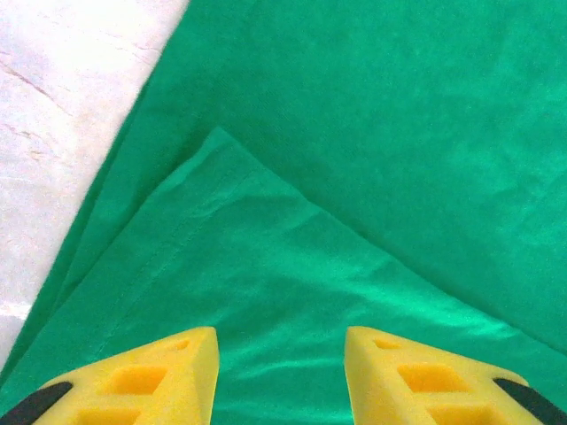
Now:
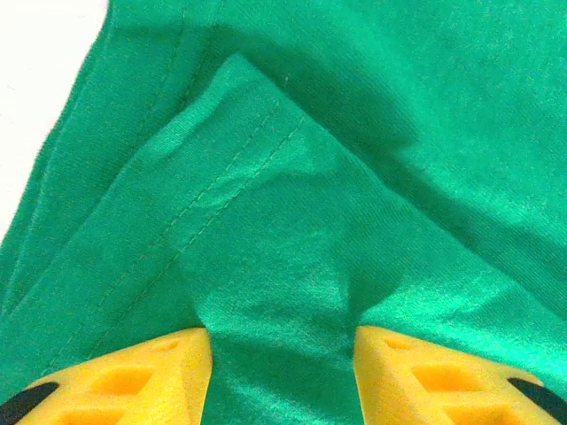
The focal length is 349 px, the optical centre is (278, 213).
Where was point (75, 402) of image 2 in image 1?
on the gripper
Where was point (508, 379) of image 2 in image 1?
on the gripper
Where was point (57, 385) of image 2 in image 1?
on the gripper
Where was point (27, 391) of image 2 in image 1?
on the gripper
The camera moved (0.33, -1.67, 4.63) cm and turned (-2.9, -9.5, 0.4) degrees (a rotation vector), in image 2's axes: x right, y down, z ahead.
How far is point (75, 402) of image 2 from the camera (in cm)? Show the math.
In image 1: it moves with the camera, so can't triangulate
Depth by eye ~ 5.7 cm
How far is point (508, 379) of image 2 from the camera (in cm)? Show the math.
In image 1: it moves with the camera, so can't triangulate
Depth by eye ~ 6.2 cm
